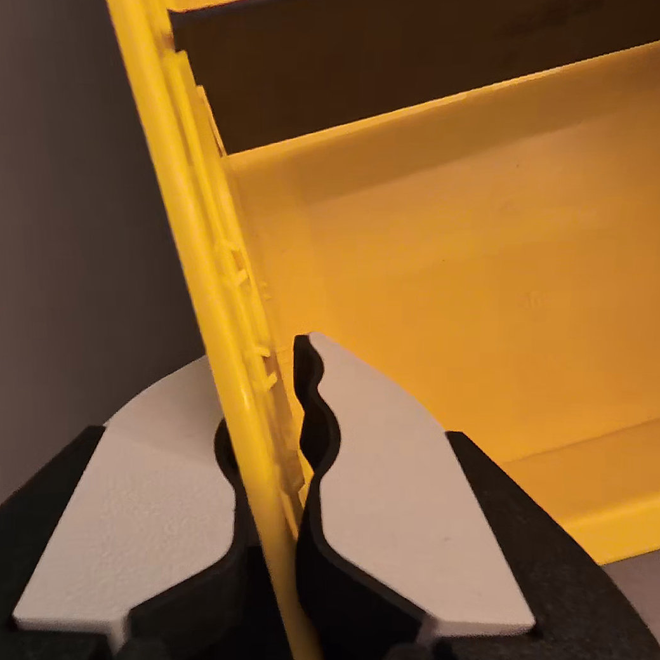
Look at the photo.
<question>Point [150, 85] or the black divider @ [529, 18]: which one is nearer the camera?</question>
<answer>point [150, 85]</answer>
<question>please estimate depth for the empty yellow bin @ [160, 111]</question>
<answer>about 4 inches</answer>
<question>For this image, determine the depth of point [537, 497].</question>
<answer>about 6 inches</answer>
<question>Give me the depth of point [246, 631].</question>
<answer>about 6 inches</answer>
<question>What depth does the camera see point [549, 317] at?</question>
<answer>about 8 inches</answer>
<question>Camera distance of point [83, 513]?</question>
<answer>about 3 inches</answer>
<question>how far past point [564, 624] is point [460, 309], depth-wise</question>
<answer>about 5 inches</answer>
